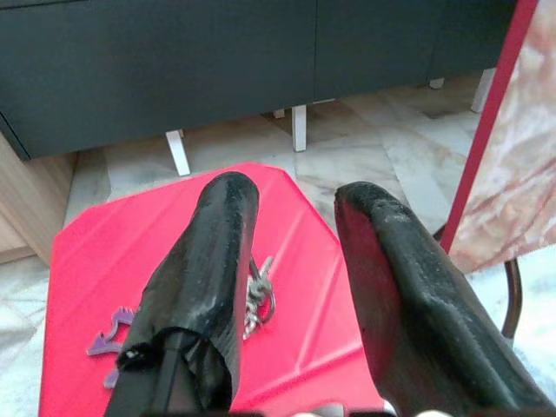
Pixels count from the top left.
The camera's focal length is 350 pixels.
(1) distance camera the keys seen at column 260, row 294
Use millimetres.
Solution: 285 mm.
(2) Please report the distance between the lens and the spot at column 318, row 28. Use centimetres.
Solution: 87.4 cm.
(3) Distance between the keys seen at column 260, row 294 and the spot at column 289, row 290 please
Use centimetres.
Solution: 2.5 cm.
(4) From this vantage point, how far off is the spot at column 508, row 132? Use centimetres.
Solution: 37.8 cm.
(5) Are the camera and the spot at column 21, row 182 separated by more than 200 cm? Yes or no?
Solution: No.
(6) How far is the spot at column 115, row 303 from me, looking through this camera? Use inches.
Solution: 11.5 in.
